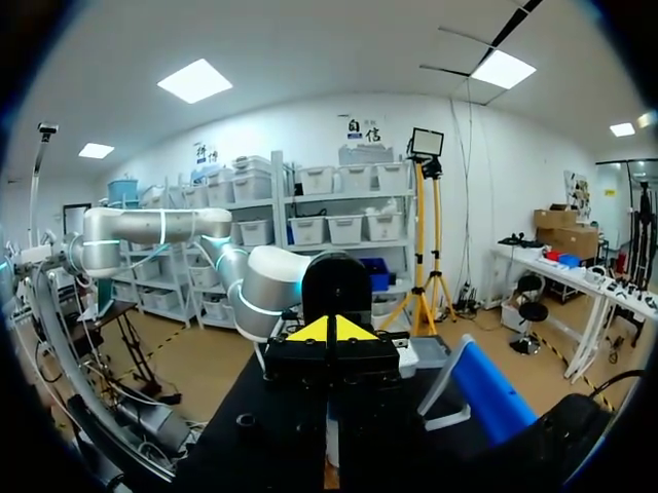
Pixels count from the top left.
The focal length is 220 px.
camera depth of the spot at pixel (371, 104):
2.13 metres
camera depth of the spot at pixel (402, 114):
2.12 metres
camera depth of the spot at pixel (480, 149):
2.09 metres
